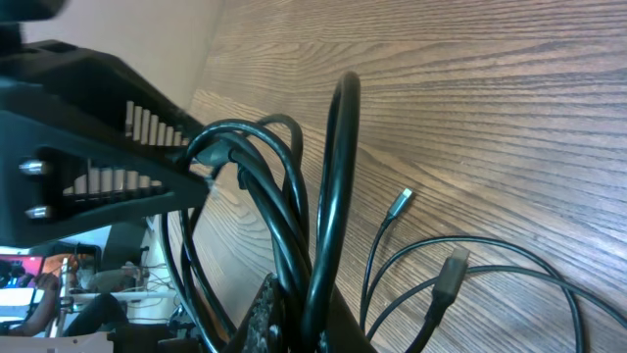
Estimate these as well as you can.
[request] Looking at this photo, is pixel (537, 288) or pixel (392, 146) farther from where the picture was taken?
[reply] pixel (392, 146)
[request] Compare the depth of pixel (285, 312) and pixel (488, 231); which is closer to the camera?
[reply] pixel (285, 312)
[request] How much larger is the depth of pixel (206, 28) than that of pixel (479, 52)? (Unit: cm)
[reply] 60.9
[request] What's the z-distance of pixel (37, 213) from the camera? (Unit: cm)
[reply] 12.6
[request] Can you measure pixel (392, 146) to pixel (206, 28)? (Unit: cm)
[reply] 77.5
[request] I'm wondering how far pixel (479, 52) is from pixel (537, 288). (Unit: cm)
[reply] 19.8
